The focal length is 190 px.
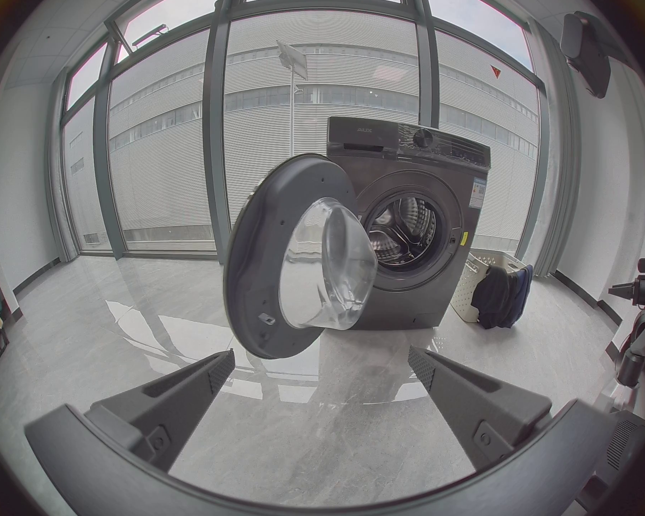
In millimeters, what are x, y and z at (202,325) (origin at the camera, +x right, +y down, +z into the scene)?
(-598, 336, 790)

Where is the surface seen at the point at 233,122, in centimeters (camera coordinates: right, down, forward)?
(-63.5, -97.7, 106.1)

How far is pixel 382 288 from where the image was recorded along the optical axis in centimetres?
71.5

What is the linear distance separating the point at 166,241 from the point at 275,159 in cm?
126.8

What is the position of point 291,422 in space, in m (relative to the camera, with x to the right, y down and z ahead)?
(-0.092, 0.514, 0.455)

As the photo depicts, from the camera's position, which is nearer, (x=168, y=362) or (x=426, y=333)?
(x=168, y=362)

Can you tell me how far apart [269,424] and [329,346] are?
39.1cm

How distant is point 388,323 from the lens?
796 mm

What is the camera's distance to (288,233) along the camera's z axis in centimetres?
28.0

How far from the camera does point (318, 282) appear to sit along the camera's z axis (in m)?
0.296

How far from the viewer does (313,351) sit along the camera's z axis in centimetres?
71.8

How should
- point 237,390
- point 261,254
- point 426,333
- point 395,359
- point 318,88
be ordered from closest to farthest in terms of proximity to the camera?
point 261,254
point 237,390
point 395,359
point 426,333
point 318,88

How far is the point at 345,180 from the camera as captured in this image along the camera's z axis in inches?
16.44

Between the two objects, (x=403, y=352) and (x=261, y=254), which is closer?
(x=261, y=254)

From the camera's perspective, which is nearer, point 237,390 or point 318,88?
point 237,390

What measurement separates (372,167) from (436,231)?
0.355m

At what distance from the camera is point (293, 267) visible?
0.978 ft

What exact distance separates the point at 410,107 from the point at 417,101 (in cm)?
8.2

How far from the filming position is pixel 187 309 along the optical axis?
0.872 m

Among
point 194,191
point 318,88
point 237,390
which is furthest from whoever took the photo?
point 194,191

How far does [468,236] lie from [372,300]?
459 mm

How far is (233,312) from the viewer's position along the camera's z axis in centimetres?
23.5

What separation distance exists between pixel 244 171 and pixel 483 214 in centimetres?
204.3
